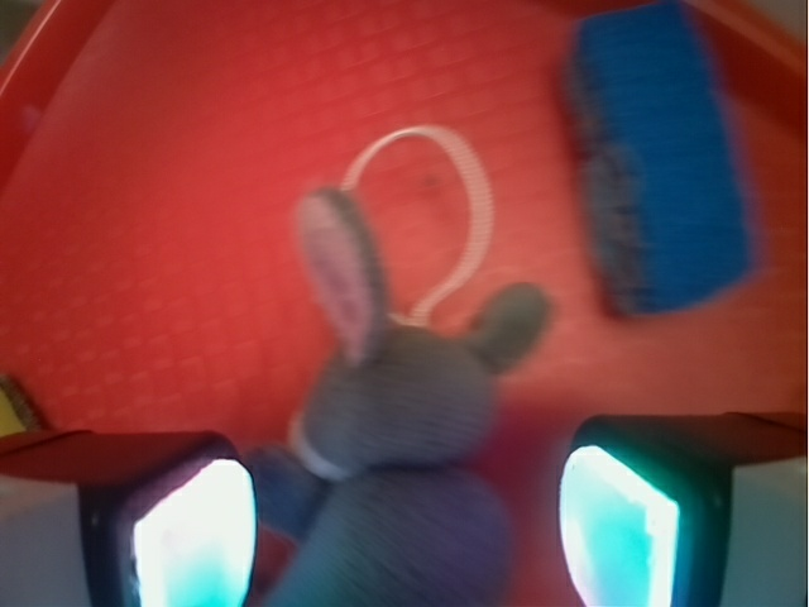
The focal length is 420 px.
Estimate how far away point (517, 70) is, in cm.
10.6
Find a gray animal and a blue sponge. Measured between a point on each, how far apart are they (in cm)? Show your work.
Gray animal: at (397, 527), depth ≈ 6.1 cm
Blue sponge: at (661, 189), depth ≈ 8.2 cm
Offset in the image plane ≈ 7.9 cm
Depth offset = 8.2 - 6.1 = 2.1 cm
Distance = √(offset in the image plane² + depth offset²) = √(7.9² + 2.1²) = 8.2 cm
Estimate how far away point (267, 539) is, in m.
0.102
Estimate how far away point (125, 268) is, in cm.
11.4
